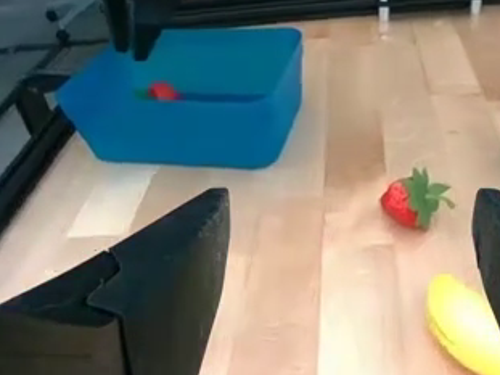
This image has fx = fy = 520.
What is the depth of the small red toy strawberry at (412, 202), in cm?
34.3
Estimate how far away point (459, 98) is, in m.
0.463
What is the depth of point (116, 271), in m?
0.068
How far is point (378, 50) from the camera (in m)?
0.556
